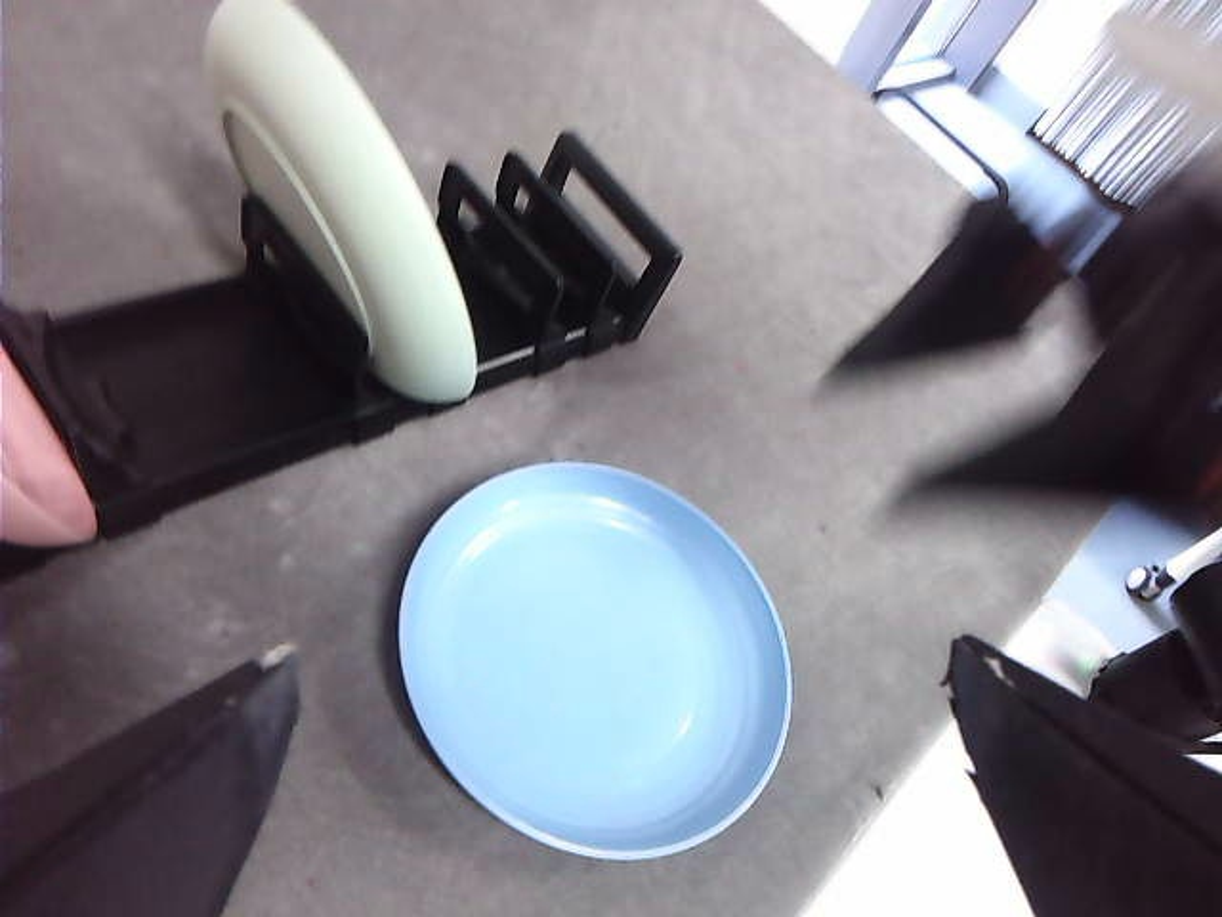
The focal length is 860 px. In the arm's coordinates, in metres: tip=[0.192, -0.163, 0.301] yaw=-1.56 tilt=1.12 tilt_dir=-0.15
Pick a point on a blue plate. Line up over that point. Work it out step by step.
Blue plate: pixel (596, 658)
Going straight down, the gripper lands: below the image
Offset right in the image ≈ 0.074 m
Offset up in the image ≈ 0.157 m
Image right, in the arm's axes = (cos(yaw), sin(yaw)) = (cos(-1.56), sin(-1.56)) = (0.011, -1.000)
Image up, in the arm's axes = (-sin(yaw), cos(yaw)) = (1.000, 0.011)
Move = offset right * image right + offset up * image up = 0.074 * (0.011, -1.000) + 0.157 * (1.000, 0.011) = (0.158, -0.072) m
Goal = tip + move = (0.192, -0.163) + (0.158, -0.072) = (0.350, -0.235) m
Length of the move = sqrt(0.158^2 + (-0.072)^2) = 0.174 m
Lined up before moving (within 0.02 m)? 0.174 >= 0.02, so no
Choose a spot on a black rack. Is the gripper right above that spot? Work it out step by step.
Black rack: pixel (184, 392)
Going straight down, the gripper lands: below the image
Offset right in the image ≈ -0.149 m
Offset up in the image ≈ 0.255 m
Image right, in the arm's axes = (cos(yaw), sin(yaw)) = (cos(-1.56), sin(-1.56)) = (0.011, -1.000)
Image up, in the arm's axes = (-sin(yaw), cos(yaw)) = (1.000, 0.011)
Move = offset right * image right + offset up * image up = -0.149 * (0.011, -1.000) + 0.255 * (1.000, 0.011) = (0.253, 0.152) m
Goal = tip + move = (0.192, -0.163) + (0.253, 0.152) = (0.445, -0.011) m
Length of the move = sqrt(0.253^2 + 0.152^2) = 0.295 m
Lined up (within 0.02 m)? 0.295 >= 0.02, so no
